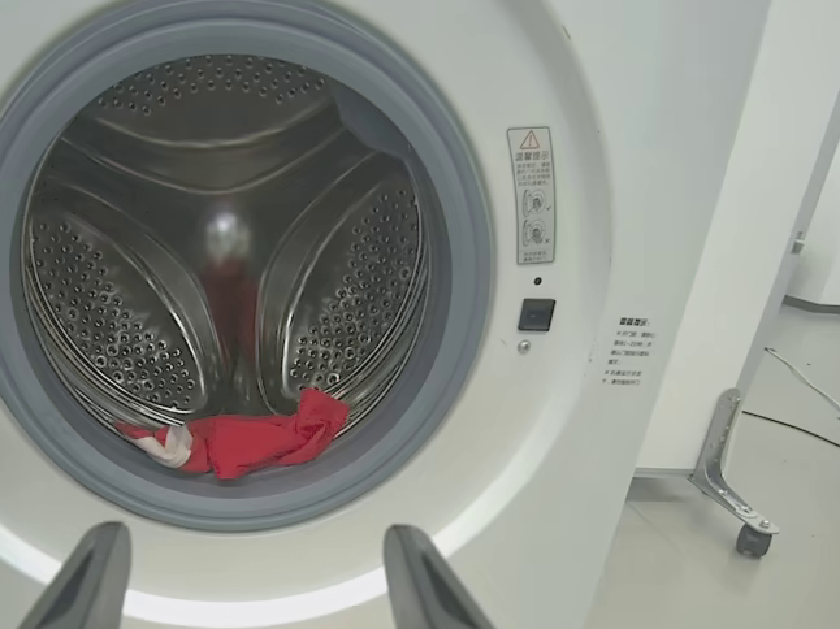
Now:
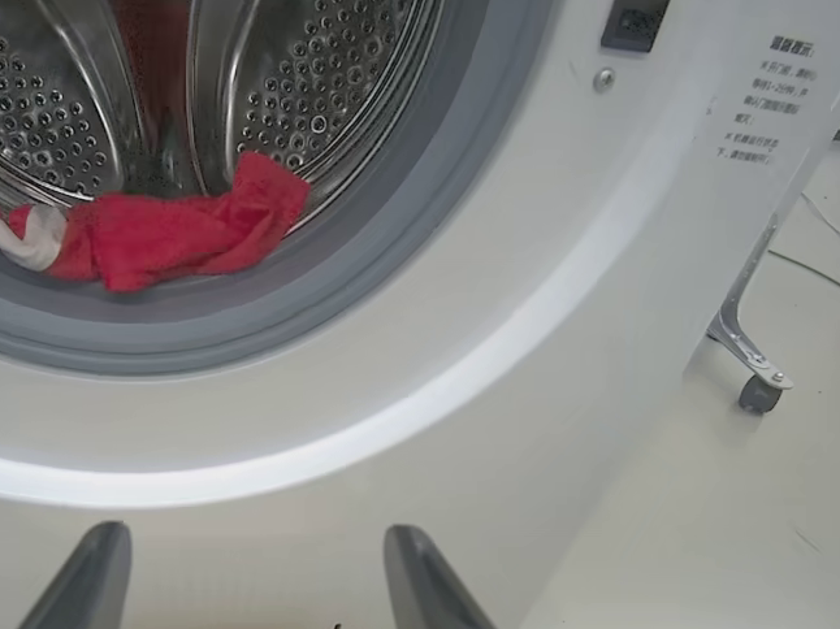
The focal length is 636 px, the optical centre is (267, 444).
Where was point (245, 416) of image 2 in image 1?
[312, 560]
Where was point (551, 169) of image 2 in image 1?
[500, 396]
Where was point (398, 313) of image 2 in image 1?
[413, 487]
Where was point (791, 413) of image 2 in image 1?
[787, 556]
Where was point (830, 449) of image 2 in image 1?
[826, 588]
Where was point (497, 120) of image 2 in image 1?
[461, 372]
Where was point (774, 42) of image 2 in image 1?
[621, 321]
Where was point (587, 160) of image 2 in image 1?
[521, 390]
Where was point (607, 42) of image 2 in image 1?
[522, 327]
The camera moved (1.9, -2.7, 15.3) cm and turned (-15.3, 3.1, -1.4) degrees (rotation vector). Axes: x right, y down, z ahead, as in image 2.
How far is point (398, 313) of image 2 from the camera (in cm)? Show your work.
Match in image 1: (413, 487)
Lens distortion: small
Without the rotation = (413, 487) rotated by (15.3, -3.1, 1.4) degrees = (380, 319)
Parallax in x = 380 - 398 = -18 px
Pixels from centre = 380 - 267 = 113 px
Depth = (focal length * move right - pixels from centre * move ahead) / parallax = (636 * 1.9 - 113 * 15.3) / (-18) = (1208.4 - 1728.9) / (-18) = -520.5 / (-18) = 28.9 cm
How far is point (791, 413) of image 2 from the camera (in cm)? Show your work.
Match in image 1: (787, 556)
Lens distortion: too large to triangulate
Depth ≈ 87.3 cm
